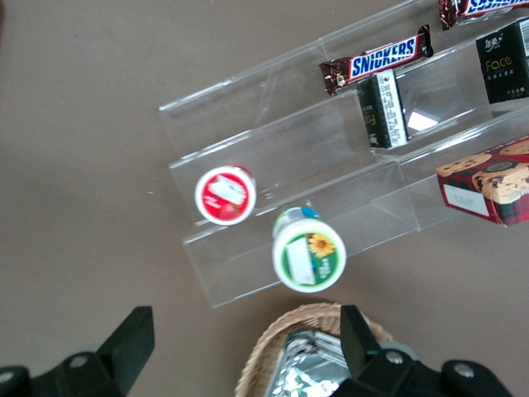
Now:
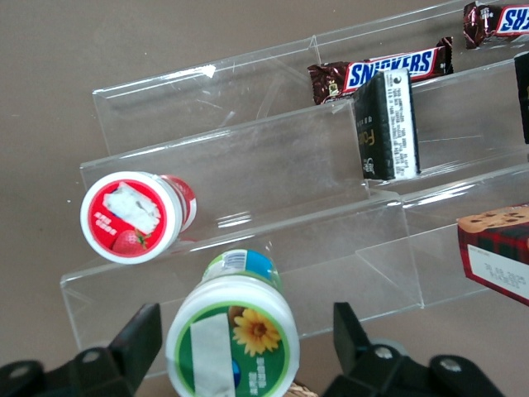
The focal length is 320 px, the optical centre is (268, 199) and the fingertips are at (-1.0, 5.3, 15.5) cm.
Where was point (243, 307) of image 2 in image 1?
[312, 233]
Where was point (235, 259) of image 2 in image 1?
[295, 213]
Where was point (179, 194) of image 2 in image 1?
[249, 177]
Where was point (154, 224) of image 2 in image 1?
[242, 198]
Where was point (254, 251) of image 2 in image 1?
[304, 207]
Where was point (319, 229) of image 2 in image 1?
[344, 187]
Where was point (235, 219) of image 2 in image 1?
[281, 189]
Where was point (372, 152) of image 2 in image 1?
[374, 130]
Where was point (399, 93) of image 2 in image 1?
[389, 88]
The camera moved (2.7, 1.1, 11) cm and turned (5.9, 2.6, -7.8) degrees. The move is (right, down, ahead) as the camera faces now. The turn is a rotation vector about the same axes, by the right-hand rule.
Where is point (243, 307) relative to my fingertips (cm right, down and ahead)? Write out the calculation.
In image 1: (312, 233)
Lens distortion: small
Without the rotation = (312, 233) rotated by (-5.9, -2.6, 7.8) degrees = (291, 271)
Disparity in x = 291 - 243 = 48 px
Pixels from centre = 291 - 268 = 23 px
Depth = (focal length * move right - pixels from centre * move ahead) / disparity = (320 * 2.7 - 23 * 11) / 48 = (864 - 253) / 48 = 611 / 48 = 12.7 cm
Right of the camera = (x - centre x) * depth / focal length = (243 - 268) * 12.7 / 320 = -1.0 cm
Down from the camera = (y - centre y) * depth / focal length = (307 - 199) * 12.7 / 320 = 4.3 cm
From the fingertips = (right, down, depth) - fingertips = (-1.0, 4.3, 12.7) - (-1.0, 5.3, 15.5) = (0.0, -1.0, -2.8) cm
Between the fingers? maybe
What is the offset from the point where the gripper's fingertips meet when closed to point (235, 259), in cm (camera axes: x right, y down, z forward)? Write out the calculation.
In image 1: (295, 213)
Lens distortion: small
Without the rotation = (295, 213) rotated by (-5.9, -2.6, 7.8) degrees = (276, 249)
Disparity in x = 276 - 235 = 41 px
Pixels from centre = 276 - 268 = 8 px
Depth = (focal length * move right - pixels from centre * move ahead) / disparity = (320 * 2.7 - 8 * 11) / 41 = (864 - 88) / 41 = 776 / 41 = 18.9 cm
Right of the camera = (x - centre x) * depth / focal length = (235 - 268) * 18.9 / 320 = -1.9 cm
Down from the camera = (y - centre y) * depth / focal length = (259 - 199) * 18.9 / 320 = 3.5 cm
From the fingertips = (right, down, depth) - fingertips = (-1.9, 3.5, 18.9) - (-1.0, 5.3, 15.5) = (-0.9, -1.8, 3.4) cm
Between the fingers? no
